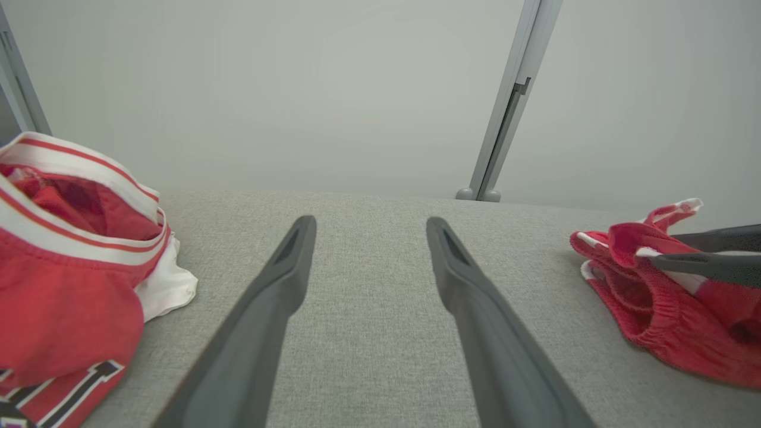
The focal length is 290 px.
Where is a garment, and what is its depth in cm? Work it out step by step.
Pixel: (88, 242)
Edges: (98, 153), (98, 400)
Size in the image = 400 - 153 = 247 px
True size: about 14.0 cm
Distance = focal length * true size / size in the image = 290 * 14.0 / 247 = 16.4 cm
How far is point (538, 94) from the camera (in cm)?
59.5
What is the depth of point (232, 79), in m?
0.570
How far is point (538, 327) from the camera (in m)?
0.227
